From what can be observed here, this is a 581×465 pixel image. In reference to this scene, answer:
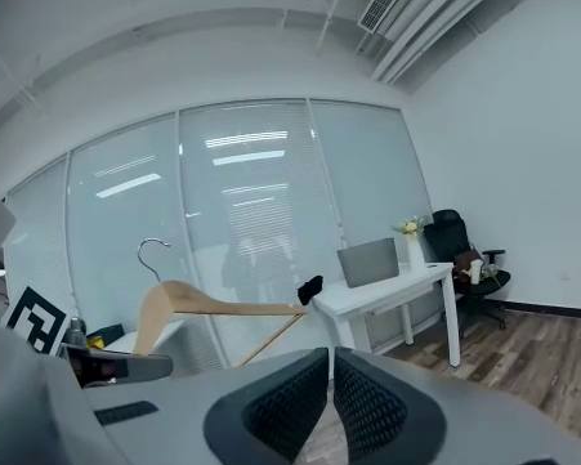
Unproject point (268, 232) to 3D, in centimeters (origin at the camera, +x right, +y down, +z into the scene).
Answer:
(-15.3, -0.1, 137.6)

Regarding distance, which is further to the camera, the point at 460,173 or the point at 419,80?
the point at 419,80

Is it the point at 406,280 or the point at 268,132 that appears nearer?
the point at 406,280

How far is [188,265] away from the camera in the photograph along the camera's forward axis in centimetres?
125.3

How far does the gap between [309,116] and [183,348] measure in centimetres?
202.5

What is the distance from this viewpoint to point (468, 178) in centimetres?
133.7

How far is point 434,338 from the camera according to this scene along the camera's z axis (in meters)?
1.231

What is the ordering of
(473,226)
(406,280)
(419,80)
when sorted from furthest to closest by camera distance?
(419,80) → (473,226) → (406,280)

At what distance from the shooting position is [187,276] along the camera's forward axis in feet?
4.074

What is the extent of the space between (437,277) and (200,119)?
6.565 ft

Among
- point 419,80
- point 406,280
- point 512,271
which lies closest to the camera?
point 406,280

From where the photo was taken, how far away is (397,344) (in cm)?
136.9

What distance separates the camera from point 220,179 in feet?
4.533

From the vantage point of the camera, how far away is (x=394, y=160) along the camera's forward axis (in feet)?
5.421

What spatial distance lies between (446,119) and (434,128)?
16.6 cm

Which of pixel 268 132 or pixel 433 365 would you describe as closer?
pixel 433 365

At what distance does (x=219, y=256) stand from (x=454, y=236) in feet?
6.634

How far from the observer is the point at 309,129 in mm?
1553

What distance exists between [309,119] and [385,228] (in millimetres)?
1158

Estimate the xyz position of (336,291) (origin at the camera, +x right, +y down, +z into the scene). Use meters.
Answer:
(0.268, 0.353, 1.094)

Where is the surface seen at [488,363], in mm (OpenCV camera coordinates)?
(1228, 849, 669)

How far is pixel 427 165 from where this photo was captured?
5.526 ft

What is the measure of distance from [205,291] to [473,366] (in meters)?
1.862
